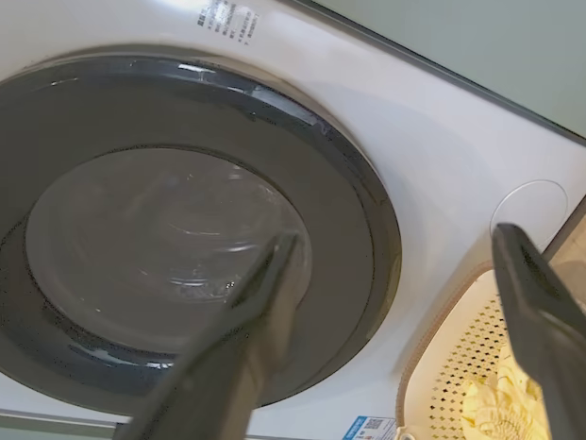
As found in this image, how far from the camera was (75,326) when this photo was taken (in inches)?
23.77

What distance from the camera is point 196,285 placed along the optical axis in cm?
59.8

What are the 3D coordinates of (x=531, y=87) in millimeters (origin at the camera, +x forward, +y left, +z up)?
(452, -254, 142)

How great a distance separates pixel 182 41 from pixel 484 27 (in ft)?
0.92

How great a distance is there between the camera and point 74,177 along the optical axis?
486mm

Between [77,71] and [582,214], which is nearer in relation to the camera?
[77,71]

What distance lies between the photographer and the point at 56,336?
59.5cm

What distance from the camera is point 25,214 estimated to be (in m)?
0.51

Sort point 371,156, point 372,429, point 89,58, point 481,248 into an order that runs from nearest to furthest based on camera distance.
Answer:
point 89,58
point 371,156
point 481,248
point 372,429

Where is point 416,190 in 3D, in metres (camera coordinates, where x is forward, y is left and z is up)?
(0.516, -0.139, 0.033)

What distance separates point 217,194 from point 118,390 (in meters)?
0.29

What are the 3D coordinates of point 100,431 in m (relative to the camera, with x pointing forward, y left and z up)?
(0.718, 0.257, -0.288)

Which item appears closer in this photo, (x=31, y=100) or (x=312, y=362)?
(x=31, y=100)

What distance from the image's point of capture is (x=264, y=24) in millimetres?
410

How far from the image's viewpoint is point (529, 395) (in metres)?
0.49

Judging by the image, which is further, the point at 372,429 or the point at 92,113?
the point at 372,429

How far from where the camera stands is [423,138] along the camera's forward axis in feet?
1.57

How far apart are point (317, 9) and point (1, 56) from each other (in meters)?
0.26

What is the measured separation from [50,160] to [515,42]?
45.4 centimetres

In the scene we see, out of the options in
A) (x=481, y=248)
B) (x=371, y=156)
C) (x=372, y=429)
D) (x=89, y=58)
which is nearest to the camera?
(x=89, y=58)

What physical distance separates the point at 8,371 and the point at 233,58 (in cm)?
43.7

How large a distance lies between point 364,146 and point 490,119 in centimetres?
14.3

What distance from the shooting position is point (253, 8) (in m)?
0.40
